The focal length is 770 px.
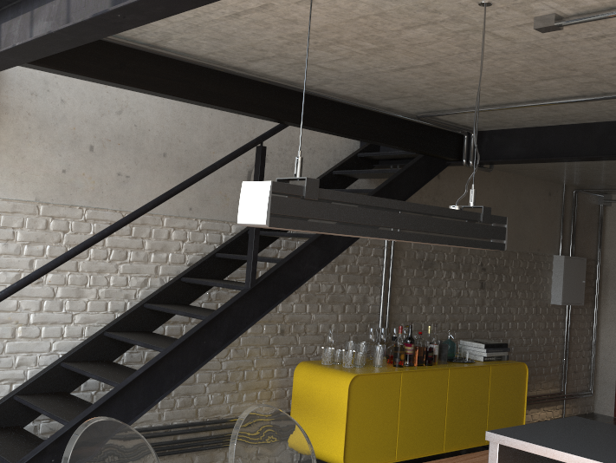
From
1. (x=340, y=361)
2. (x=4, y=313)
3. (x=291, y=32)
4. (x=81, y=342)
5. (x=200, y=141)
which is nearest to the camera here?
(x=291, y=32)

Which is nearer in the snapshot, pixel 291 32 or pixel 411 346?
pixel 291 32

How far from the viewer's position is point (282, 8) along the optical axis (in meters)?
2.87

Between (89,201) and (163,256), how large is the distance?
617mm

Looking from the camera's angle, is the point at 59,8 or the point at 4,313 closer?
the point at 59,8

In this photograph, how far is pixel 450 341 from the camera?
634 cm

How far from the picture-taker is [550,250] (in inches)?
317

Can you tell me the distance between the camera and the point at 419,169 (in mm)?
5152

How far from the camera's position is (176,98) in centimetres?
375

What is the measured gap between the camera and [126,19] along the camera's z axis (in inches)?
94.4

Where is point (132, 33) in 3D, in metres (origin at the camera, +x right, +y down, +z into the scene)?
(-0.79, -0.88, 3.39)

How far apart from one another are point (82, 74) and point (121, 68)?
0.65 ft

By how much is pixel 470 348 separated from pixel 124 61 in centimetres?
410

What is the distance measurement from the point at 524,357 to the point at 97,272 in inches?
189

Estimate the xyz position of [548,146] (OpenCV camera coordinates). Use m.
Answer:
(1.52, -0.54, 4.85)

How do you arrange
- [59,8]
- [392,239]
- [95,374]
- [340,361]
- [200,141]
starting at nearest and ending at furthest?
[392,239] < [59,8] < [95,374] < [200,141] < [340,361]

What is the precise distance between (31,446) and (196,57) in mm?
2044

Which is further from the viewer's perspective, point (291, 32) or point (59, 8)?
point (291, 32)

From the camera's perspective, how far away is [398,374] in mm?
5481

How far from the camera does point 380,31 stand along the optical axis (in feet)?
10.1

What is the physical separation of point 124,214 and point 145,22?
7.96ft

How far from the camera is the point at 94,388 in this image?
4.60m

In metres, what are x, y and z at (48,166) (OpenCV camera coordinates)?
(-1.48, -0.37, 4.35)
